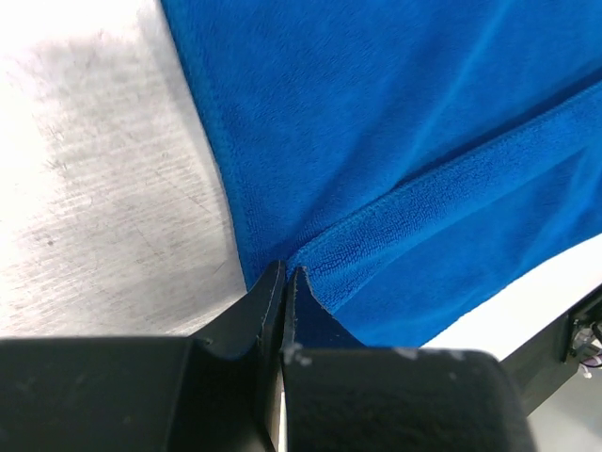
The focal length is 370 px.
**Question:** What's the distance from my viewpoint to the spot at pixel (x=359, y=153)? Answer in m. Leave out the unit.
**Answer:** 0.165

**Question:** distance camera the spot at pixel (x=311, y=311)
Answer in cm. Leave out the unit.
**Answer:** 9.5

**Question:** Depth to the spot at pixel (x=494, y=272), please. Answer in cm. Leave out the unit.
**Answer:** 25.4

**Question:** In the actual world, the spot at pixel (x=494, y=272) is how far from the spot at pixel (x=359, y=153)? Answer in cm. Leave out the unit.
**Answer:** 15.3

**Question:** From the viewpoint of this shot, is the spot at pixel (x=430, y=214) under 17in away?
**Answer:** yes

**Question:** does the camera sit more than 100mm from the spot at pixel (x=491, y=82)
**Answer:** yes

